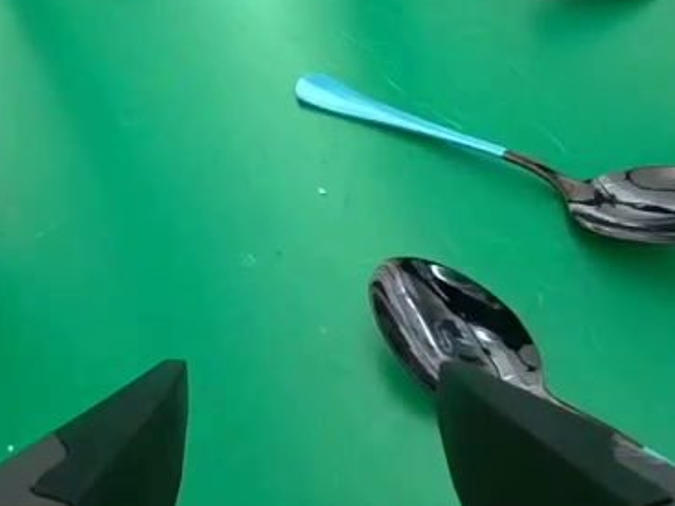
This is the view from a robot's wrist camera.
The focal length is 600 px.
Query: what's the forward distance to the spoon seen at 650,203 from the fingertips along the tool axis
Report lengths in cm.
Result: 10.1 cm
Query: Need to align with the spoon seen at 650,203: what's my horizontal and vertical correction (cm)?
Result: 12.3 cm right, then 0.9 cm up
